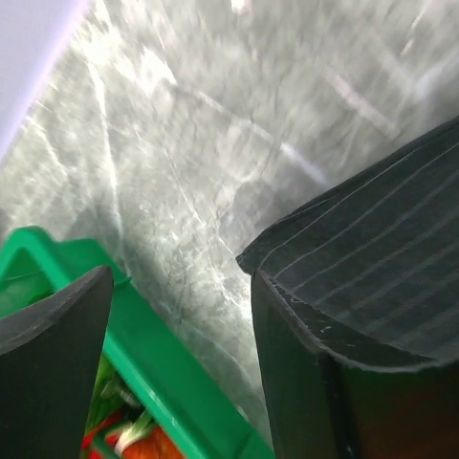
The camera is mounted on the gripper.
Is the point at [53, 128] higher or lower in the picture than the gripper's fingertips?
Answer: Higher.
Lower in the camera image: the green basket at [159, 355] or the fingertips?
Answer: The green basket at [159, 355].
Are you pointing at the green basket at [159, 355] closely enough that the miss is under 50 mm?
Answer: No.
